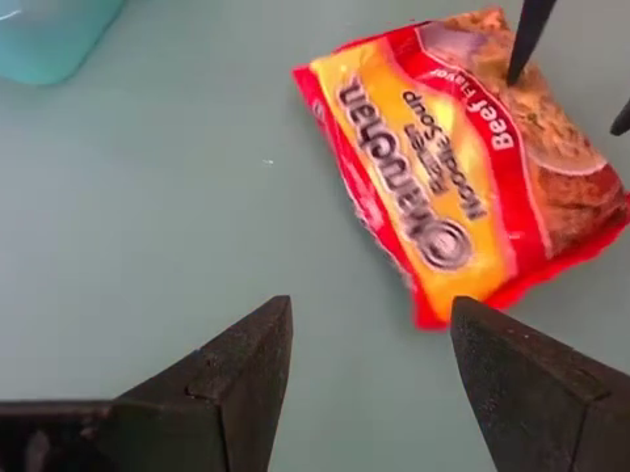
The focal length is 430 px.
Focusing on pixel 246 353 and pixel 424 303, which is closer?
pixel 246 353

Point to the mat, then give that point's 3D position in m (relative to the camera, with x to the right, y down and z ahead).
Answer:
(362, 327), at (0.020, 0.037, 0.173)

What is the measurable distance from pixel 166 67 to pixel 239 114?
0.143 ft

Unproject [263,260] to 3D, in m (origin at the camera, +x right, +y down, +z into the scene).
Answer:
(-0.021, 0.010, 0.179)

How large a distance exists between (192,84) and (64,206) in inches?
3.11

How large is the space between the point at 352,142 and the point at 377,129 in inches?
0.46

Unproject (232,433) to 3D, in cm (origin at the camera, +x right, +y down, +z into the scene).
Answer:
(-1.2, 3.0, 6.4)

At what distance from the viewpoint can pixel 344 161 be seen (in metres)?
0.176

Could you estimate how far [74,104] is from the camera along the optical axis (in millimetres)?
197

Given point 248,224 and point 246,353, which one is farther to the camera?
point 248,224

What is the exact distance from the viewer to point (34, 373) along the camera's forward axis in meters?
0.159

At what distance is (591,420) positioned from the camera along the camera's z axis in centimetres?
5.4

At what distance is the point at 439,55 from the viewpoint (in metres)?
0.184

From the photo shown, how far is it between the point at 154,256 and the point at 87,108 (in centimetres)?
7.9

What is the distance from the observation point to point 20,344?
16.2 centimetres

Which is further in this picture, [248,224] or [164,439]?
[248,224]

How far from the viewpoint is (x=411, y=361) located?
169mm

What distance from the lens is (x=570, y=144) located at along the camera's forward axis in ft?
0.572
